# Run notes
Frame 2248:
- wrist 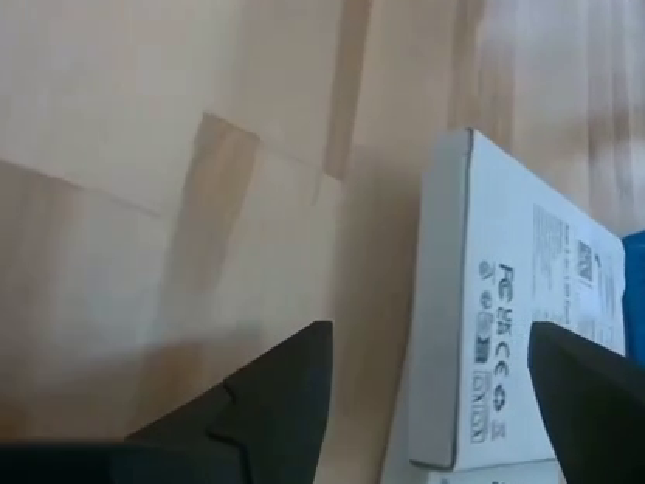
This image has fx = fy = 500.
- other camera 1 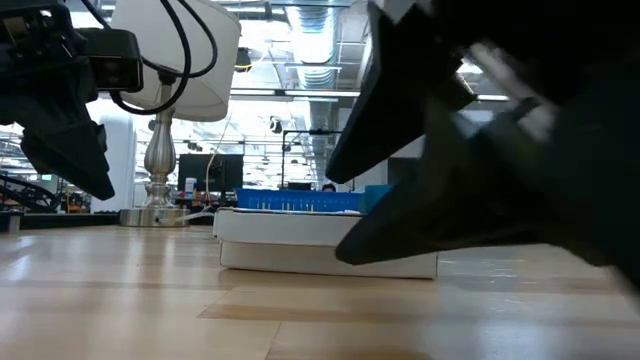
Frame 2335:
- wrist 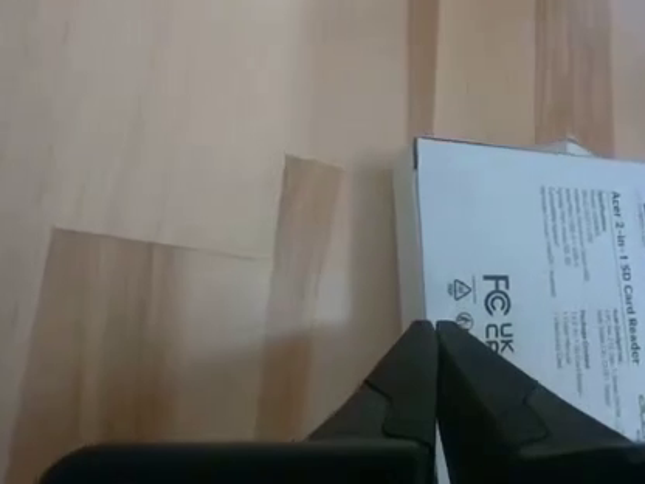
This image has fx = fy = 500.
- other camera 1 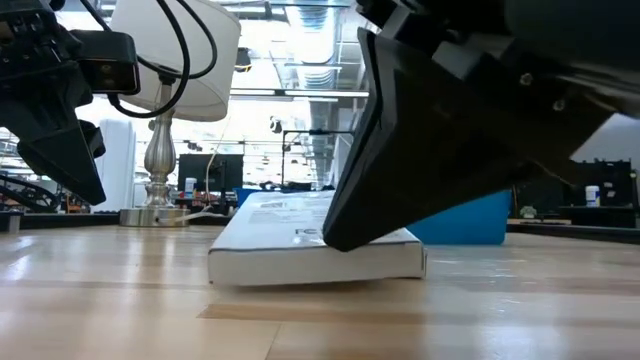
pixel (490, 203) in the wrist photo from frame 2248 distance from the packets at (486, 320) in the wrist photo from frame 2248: 0.03 metres
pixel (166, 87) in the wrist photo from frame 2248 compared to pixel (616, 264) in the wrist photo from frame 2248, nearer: pixel (166, 87) in the wrist photo from frame 2248
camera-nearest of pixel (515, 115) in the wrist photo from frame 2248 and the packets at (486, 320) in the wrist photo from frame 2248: the packets at (486, 320) in the wrist photo from frame 2248
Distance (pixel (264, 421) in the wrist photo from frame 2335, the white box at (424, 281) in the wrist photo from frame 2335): 0.04 metres
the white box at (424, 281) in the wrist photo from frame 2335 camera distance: 0.11 metres
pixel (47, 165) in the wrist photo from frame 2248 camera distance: 0.09 metres
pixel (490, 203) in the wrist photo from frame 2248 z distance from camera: 0.12 metres
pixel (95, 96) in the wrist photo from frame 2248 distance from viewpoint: 0.10 metres
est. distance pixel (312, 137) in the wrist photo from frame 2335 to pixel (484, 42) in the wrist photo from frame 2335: 0.07 metres
